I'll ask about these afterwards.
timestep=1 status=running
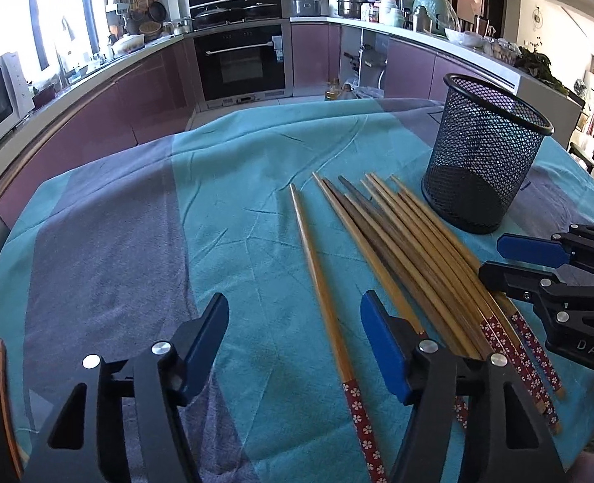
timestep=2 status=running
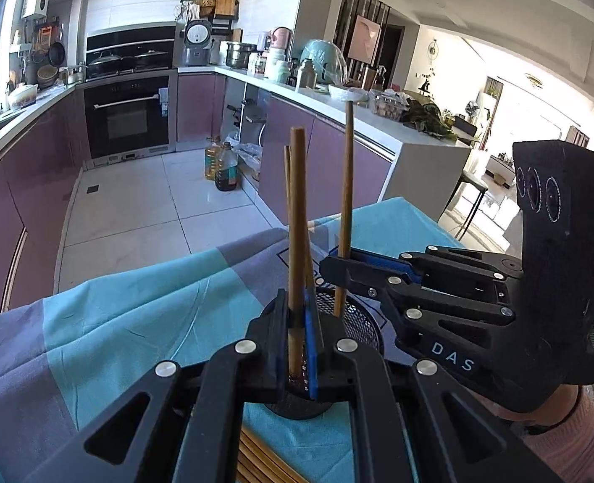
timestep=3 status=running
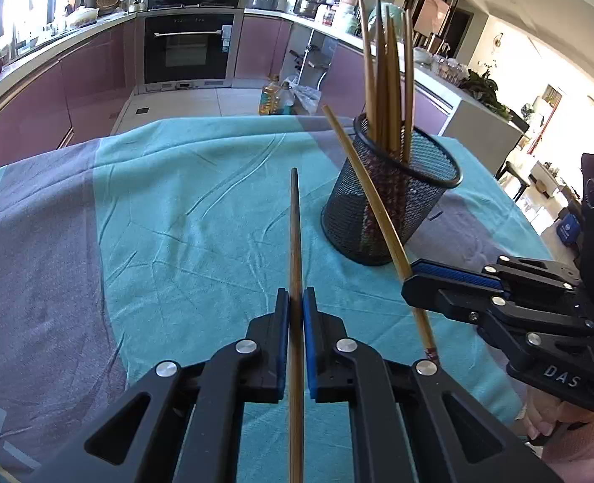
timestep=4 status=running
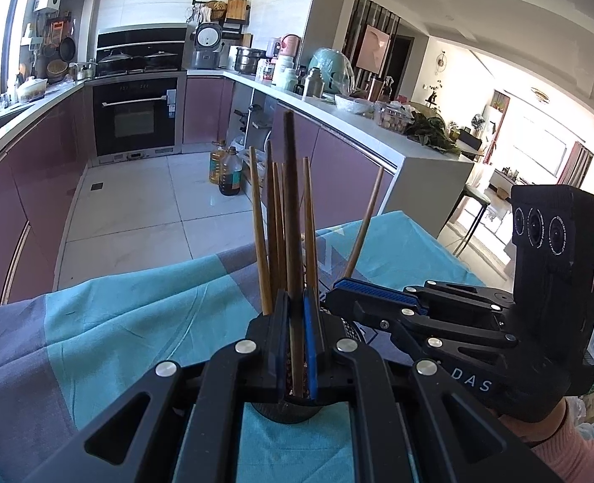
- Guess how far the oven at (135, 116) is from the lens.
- 1.665 m
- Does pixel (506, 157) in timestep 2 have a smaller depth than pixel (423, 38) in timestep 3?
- no
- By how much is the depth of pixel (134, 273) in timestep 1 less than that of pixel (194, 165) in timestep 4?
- 1.872 m
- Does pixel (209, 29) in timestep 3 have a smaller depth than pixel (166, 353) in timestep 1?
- no
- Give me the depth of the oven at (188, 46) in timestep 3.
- 1.551 m
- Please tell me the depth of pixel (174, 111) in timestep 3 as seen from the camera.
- 1.599 m
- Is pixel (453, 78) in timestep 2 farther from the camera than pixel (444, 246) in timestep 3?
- yes
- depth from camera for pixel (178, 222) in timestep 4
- 1.462 m
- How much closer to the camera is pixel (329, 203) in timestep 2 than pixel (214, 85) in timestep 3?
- 0.954 m
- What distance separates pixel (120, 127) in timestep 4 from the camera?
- 1.646 m
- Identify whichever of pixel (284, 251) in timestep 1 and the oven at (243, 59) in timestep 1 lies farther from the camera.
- the oven at (243, 59) in timestep 1
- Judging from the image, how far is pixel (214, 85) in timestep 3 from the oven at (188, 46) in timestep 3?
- 0.476 m
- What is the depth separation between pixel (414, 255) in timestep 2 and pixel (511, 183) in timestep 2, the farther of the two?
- 3.109 m
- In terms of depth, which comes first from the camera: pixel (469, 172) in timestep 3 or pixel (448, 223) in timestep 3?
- pixel (448, 223) in timestep 3
